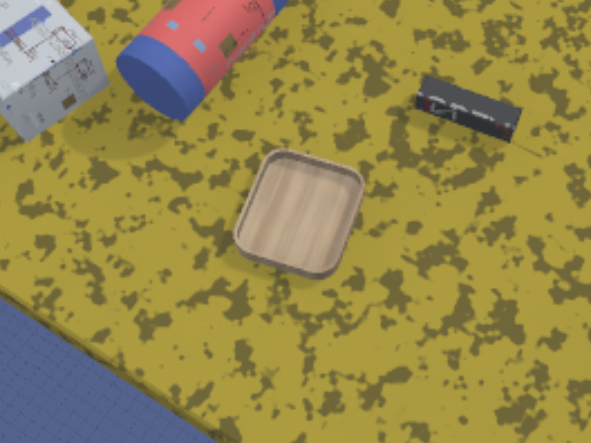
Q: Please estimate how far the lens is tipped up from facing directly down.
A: Roughly 25°.
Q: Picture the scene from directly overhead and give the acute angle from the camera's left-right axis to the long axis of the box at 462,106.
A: Roughly 25°.
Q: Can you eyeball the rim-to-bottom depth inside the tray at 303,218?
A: Roughly 8 mm.
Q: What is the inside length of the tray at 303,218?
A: Roughly 61 mm.
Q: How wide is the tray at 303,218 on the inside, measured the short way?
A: Roughly 54 mm.
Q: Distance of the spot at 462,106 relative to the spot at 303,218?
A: Roughly 106 mm.
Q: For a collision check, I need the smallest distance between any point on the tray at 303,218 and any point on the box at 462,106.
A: Roughly 55 mm.
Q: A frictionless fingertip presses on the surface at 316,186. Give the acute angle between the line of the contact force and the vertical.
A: Roughly 0°.
